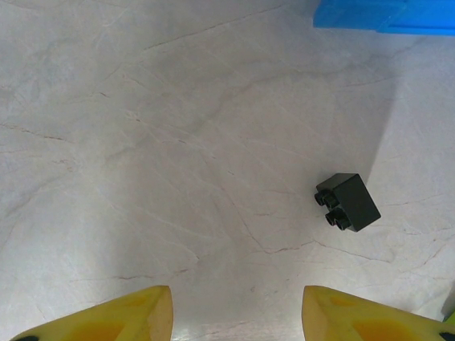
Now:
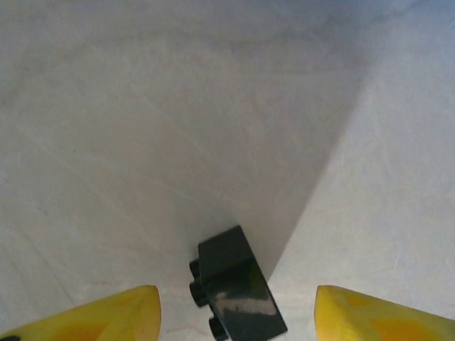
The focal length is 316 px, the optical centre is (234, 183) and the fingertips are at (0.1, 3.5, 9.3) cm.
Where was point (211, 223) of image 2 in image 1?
[322, 173]
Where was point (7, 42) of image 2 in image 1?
[215, 87]
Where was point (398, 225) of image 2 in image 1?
[432, 166]
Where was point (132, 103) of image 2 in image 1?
[275, 110]
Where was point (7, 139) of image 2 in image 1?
[214, 135]
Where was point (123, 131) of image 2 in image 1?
[271, 125]
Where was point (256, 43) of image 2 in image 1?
[335, 72]
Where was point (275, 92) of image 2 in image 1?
[348, 96]
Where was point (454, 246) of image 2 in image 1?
out of view
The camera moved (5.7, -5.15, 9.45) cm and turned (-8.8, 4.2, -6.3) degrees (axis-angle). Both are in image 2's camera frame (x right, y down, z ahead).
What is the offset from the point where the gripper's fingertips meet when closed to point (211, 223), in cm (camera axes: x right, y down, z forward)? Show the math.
In image 1: (322, 173)
Lens distortion: small
Without the rotation = (322, 173) rotated by (8.8, -4.2, 6.3) degrees = (302, 133)
Shift in x = 302 - 211 = 91 px
Pixels from centre = 302 - 234 = 68 px
Depth = (focal length · move right - pixels from centre · move ahead) / shift = (316 · 5.7 - 68 · 9.45) / 91 = (1801.2 - 642.6) / 91 = 1158.6 / 91 = 12.7 cm
Right of the camera = (x - centre x) · depth / focal length = (211 - 234) · 12.7 / 316 = -0.9 cm
Down from the camera = (y - centre y) · depth / focal length = (223 - 183) · 12.7 / 316 = 1.6 cm
Offset = (right, down, depth) - fingertips = (-0.9, 1.6, 12.7) - (0.1, 3.5, 9.3) = (-1.0, -1.9, 3.4) cm
Is that point where the fingertips would close? no
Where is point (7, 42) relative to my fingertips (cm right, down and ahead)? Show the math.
In image 1: (215, 87)
Lens distortion: small
Without the rotation = (215, 87) rotated by (8.8, -4.2, 6.3) degrees = (204, 27)
Shift in x = 204 - 7 = 197 px
Pixels from centre = 204 - 234 = -30 px
Depth = (focal length · move right - pixels from centre · move ahead) / shift = (316 · 5.7 - (-30) · 9.45) / 197 = (1801.2 - (-283.5)) / 197 = 2084.7 / 197 = 10.6 cm
Right of the camera = (x - centre x) · depth / focal length = (7 - 234) · 10.6 / 316 = -7.6 cm
Down from the camera = (y - centre y) · depth / focal length = (42 - 183) · 10.6 / 316 = -4.7 cm
Offset = (right, down, depth) - fingertips = (-7.6, -4.7, 10.6) - (0.1, 3.5, 9.3) = (-7.7, -8.2, 1.3) cm
Is that point where the fingertips would close? no
